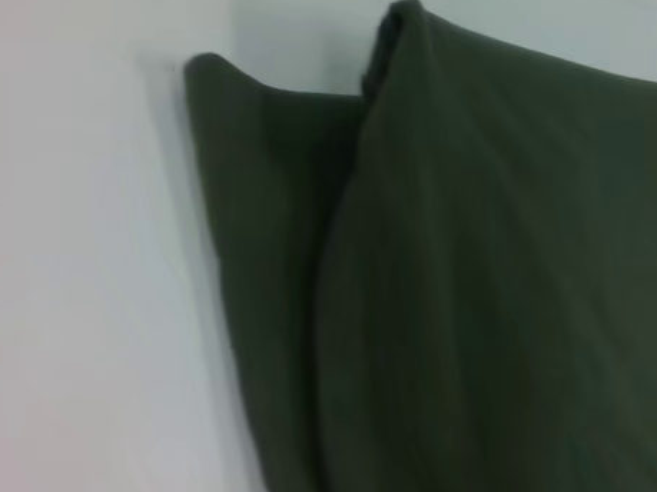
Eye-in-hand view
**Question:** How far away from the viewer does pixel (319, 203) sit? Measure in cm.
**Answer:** About 25.4 cm

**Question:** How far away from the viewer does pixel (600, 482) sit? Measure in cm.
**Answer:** About 23.5 cm

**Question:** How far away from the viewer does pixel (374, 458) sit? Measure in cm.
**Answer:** About 22.0 cm

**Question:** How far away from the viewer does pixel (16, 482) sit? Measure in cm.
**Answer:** About 18.9 cm

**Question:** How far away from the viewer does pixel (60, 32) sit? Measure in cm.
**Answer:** About 24.9 cm

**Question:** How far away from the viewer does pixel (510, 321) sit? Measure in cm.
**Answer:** About 24.5 cm

